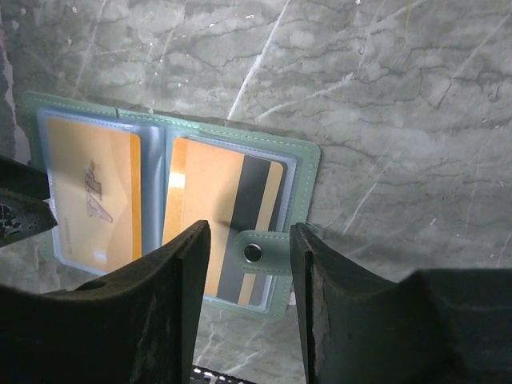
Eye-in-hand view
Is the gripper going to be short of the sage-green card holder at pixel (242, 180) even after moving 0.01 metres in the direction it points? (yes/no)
yes
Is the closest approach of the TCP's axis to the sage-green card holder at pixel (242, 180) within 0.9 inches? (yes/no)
yes
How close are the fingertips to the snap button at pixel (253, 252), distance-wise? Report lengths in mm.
24 millimetres
